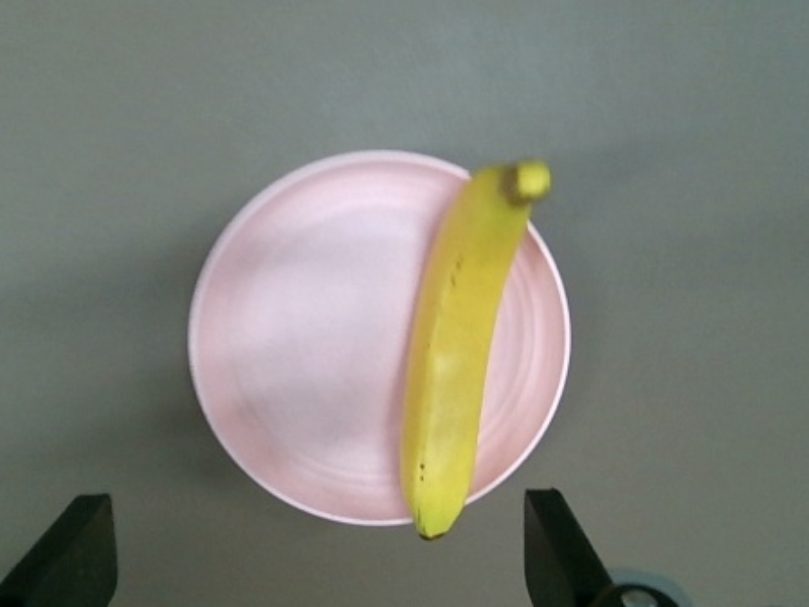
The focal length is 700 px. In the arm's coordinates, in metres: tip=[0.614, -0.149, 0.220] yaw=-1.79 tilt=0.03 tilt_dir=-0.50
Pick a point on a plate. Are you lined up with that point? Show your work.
Plate: pixel (299, 341)
Spot straight below the gripper: (339, 328)
Gap right in the picture: about -0.022 m
Gap up in the picture: about -0.006 m
Picture right, in the arm's axes = (cos(yaw), sin(yaw)) = (cos(-1.79), sin(-1.79)) = (-0.217, -0.976)
Picture up, in the arm's axes = (-sin(yaw), cos(yaw)) = (0.976, -0.217)
Move = gap right * picture right + gap up * picture up = -0.022 * (-0.217, -0.976) + (-0.006) * (0.976, -0.217) = (-0.001, 0.023) m
Target = tip + move = (0.614, -0.149) + (-0.001, 0.023) = (0.613, -0.126) m
Distance to move = sqrt((-0.001)^2 + 0.023^2) = 0.023 m
Lined up (within 0.02 m)? 0.023 >= 0.02, so no
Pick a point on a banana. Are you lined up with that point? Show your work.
Banana: pixel (462, 348)
Spot straight below the gripper: (339, 328)
Gap right in the picture: about 0.060 m
Gap up in the picture: about -0.003 m
Picture right, in the arm's axes = (cos(yaw), sin(yaw)) = (cos(-1.79), sin(-1.79)) = (-0.217, -0.976)
Picture up, in the arm's axes = (-sin(yaw), cos(yaw)) = (0.976, -0.217)
Move = gap right * picture right + gap up * picture up = 0.060 * (-0.217, -0.976) + (-0.003) * (0.976, -0.217) = (-0.016, -0.058) m
Target = tip + move = (0.614, -0.149) + (-0.016, -0.058) = (0.598, -0.207) m
Distance to move = sqrt((-0.016)^2 + (-0.058)^2) = 0.060 m
Lined up (within 0.02 m)? 0.060 >= 0.02, so no
